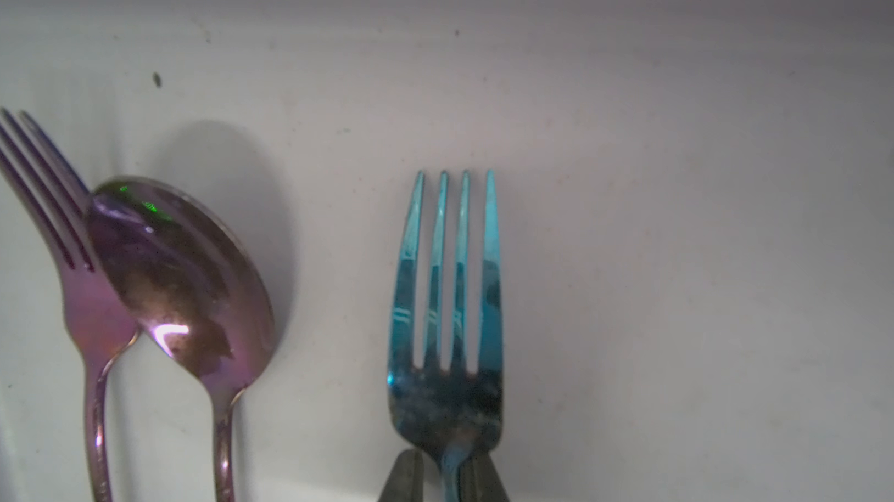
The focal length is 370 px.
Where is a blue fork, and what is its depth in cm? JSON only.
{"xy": [444, 402], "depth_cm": 8.5}
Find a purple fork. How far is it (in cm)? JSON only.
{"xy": [45, 183], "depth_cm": 9.3}
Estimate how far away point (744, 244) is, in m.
0.077
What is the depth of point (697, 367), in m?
0.084
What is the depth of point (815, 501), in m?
0.086
